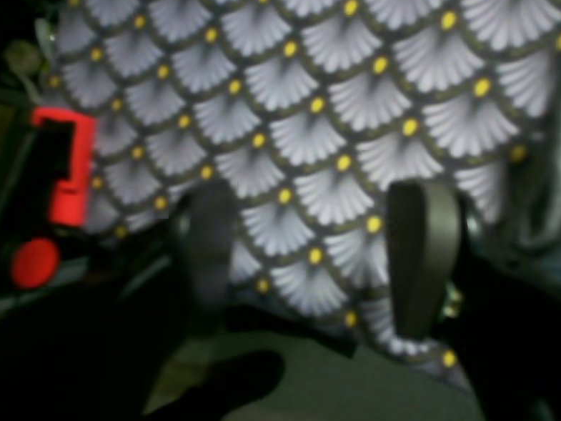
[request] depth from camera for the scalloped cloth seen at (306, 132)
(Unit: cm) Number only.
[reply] 16.4
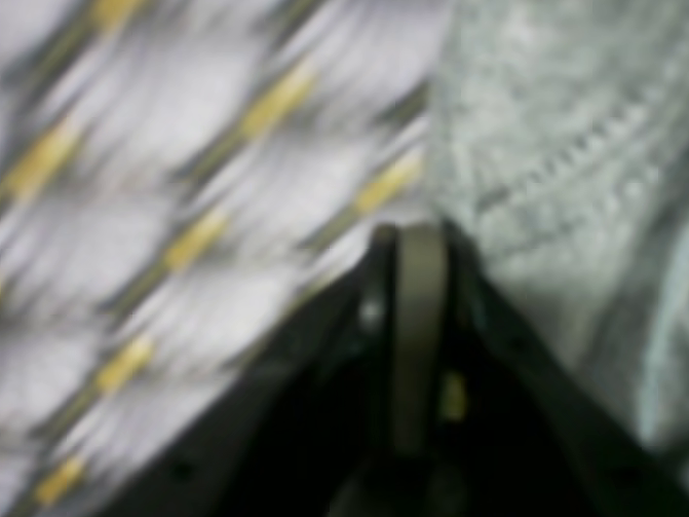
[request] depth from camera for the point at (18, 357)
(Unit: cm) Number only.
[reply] 11.6
